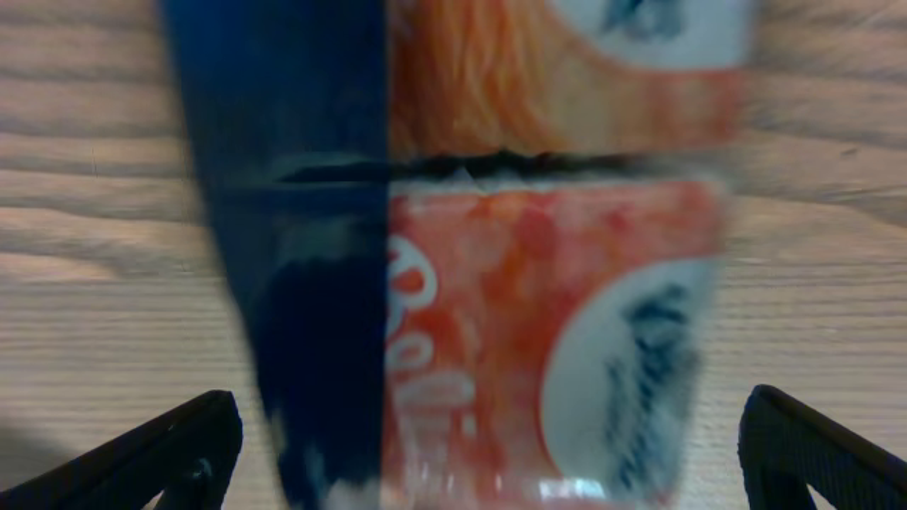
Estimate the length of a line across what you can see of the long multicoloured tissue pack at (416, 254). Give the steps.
Actual size ~ 13.3 cm
Endpoints: (221, 254), (719, 254)
Apparent size = 719 - 221 = 498 px
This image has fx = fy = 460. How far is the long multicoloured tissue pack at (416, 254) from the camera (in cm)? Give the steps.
Depth = focal length * actual size / apparent size = 460 * 13.3 / 498 = 12.3 cm
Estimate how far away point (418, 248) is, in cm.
12.1
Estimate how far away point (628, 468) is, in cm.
14.2
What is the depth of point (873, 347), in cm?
12.9
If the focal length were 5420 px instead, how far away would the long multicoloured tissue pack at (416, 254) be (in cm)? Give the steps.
Depth = focal length * actual size / apparent size = 5420 * 13.3 / 498 = 144.8 cm
